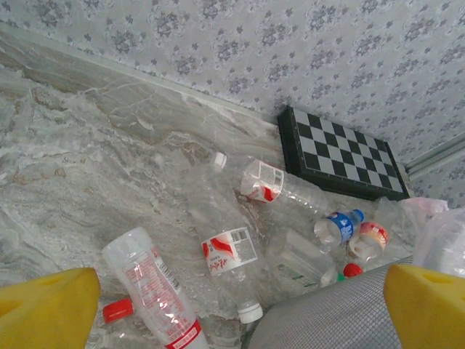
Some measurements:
To set a cup down right next to the blue-capped bottle located at (336, 228), which side of the image should it go on, left or right? Answer: Right
Suppose the arm on whichever side of the frame is closer handles the blue-capped bottle located at (336, 228). Is that the left-side arm? Answer: No
In a depth visualization where nearer surfaces are drawn brighter, which would appear darker, the blue-capped bottle located at (336, 228) or the white-capped bottle located at (162, 305)? Answer: The blue-capped bottle
Suppose a leash fixed at the camera lets a toy go as far as the white-capped bottle located at (162, 305) at most. Could the toy get to the blue-capped bottle located at (336, 228)? Answer: No
